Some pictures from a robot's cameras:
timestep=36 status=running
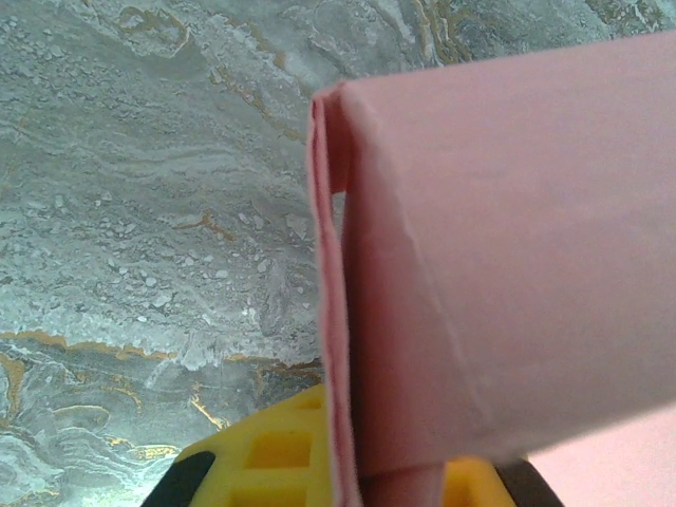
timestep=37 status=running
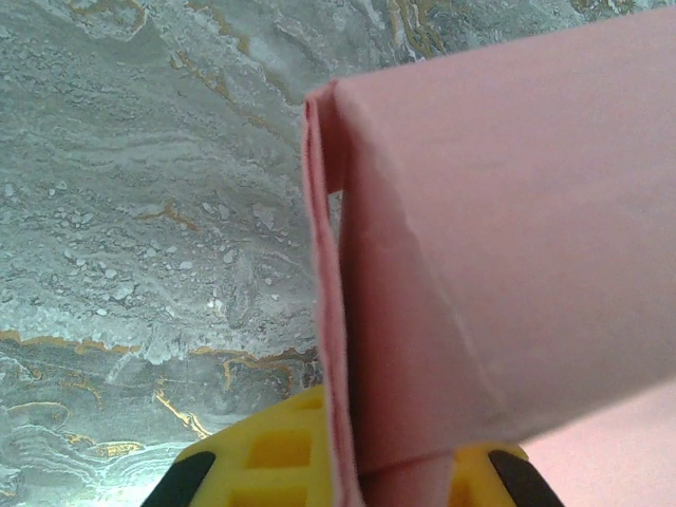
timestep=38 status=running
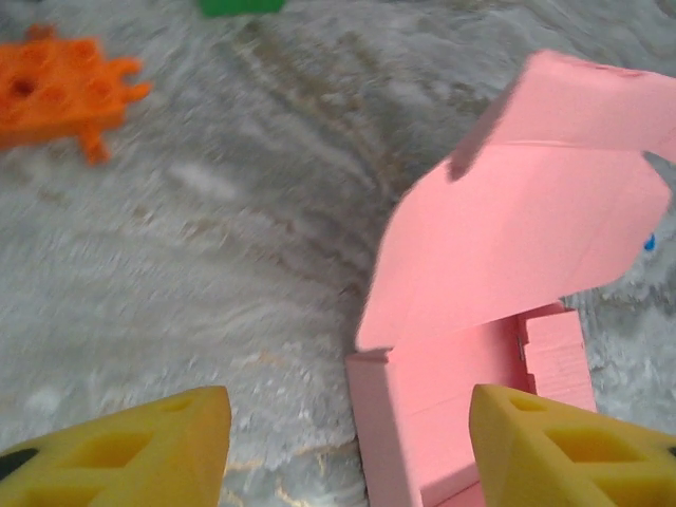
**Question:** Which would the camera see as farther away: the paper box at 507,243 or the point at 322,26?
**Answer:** The point at 322,26

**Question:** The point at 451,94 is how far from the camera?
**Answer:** 30.4 centimetres

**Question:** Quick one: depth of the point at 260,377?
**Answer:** 20.6 centimetres

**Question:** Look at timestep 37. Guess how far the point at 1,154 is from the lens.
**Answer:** 12.6 centimetres

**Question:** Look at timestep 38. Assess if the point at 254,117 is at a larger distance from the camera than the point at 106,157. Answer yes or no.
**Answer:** Yes

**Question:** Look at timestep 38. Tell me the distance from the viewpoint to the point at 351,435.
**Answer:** 22.8 centimetres

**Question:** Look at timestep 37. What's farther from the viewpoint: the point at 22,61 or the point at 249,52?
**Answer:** The point at 249,52

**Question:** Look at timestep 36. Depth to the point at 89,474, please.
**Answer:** 14.1 centimetres

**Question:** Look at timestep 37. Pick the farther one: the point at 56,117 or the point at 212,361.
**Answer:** The point at 212,361

